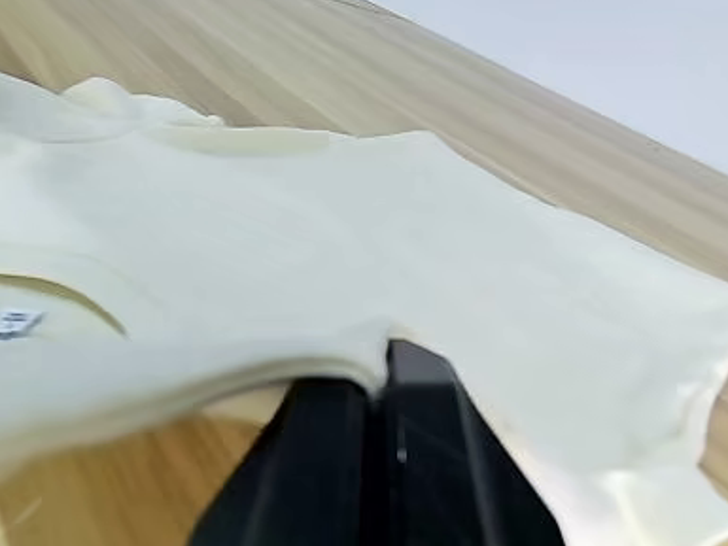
[request] So how far away from us is the surface at <301, 390> in this picture? Round it.
[reply] About 7 cm.
[request] For the log: distance between the surface at <97, 112> and the surface at <604, 184>? Round it.
[reply] About 41 cm.
[request] Could you check which is nearer to the camera, the surface at <97, 112> or the surface at <674, 216>?
[reply] The surface at <97, 112>.
[request] the camera and the surface at <666, 201> less than 100 cm apart? (Y/N)
[reply] Y.
